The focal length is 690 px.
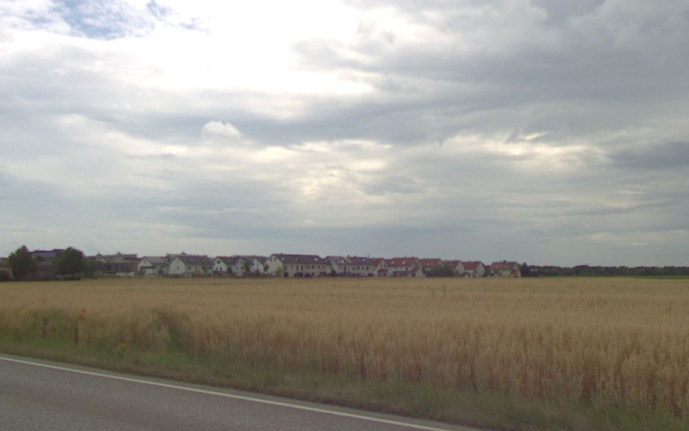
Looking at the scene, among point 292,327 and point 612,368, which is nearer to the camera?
point 612,368

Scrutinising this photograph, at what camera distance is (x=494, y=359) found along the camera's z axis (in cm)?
885

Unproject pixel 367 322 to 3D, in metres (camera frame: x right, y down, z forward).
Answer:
(0.37, 1.74, 11.52)

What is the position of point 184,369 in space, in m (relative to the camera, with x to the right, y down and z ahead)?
(-2.57, 2.39, 10.96)

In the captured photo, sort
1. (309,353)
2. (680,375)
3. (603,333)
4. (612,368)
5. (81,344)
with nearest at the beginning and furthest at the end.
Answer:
(680,375) → (612,368) → (603,333) → (309,353) → (81,344)

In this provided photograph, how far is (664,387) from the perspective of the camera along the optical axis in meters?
7.65

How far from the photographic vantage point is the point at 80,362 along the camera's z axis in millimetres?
12191

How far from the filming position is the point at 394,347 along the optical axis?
9.84 m

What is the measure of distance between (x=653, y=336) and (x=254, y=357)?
5.80 m

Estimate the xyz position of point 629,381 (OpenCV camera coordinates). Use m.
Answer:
(3.21, 1.81, 7.71)

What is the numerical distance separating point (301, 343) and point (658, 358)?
525cm

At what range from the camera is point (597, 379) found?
814 cm

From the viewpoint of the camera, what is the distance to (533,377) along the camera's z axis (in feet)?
27.8

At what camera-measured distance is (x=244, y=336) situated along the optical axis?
11.7 meters

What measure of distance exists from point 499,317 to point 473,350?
8.97 ft

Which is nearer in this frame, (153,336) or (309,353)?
(309,353)

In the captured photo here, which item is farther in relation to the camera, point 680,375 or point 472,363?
point 472,363

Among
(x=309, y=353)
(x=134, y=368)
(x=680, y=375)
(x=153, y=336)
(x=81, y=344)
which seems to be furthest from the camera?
(x=81, y=344)

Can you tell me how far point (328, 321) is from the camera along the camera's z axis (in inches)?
491

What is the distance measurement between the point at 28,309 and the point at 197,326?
25.9 feet

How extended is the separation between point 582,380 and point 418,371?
2.42m

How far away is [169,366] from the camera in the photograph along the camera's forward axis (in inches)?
438

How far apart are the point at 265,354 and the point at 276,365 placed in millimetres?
420
